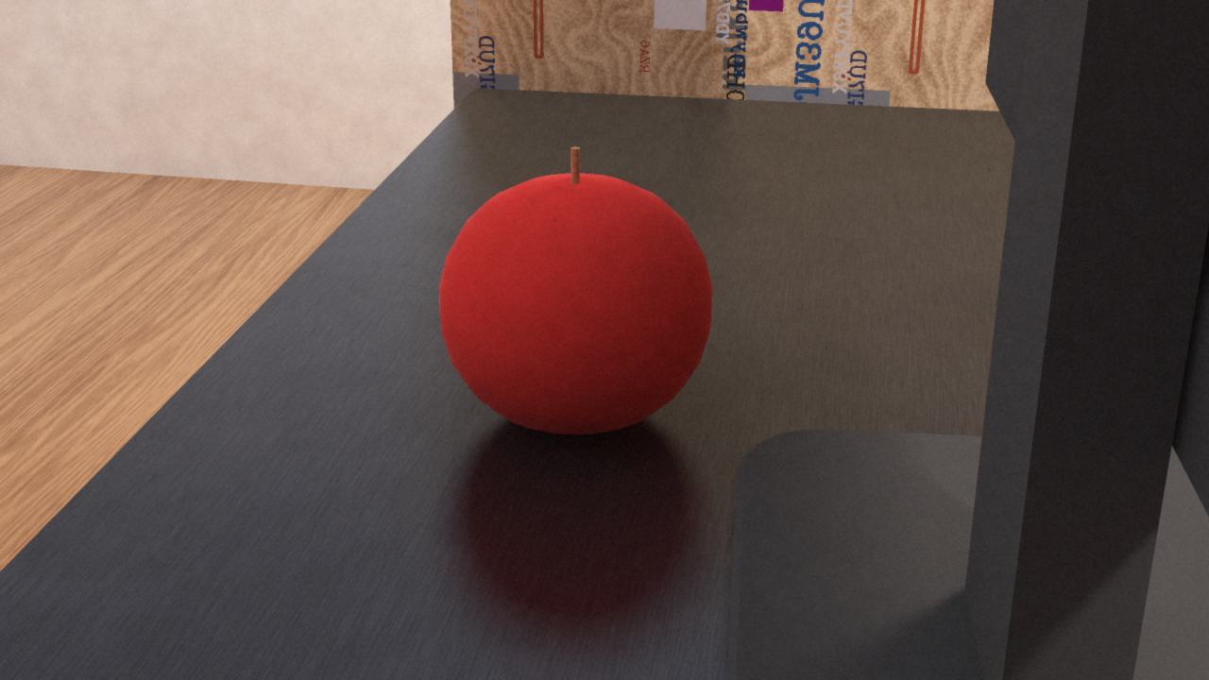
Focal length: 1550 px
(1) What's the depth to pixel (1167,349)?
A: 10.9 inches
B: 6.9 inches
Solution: A
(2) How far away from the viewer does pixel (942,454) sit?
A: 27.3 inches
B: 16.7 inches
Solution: B
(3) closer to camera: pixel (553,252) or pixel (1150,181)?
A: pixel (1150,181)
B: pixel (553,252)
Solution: A
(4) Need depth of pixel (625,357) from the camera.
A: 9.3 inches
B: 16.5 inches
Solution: B
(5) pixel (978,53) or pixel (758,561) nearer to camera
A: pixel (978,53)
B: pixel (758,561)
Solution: B
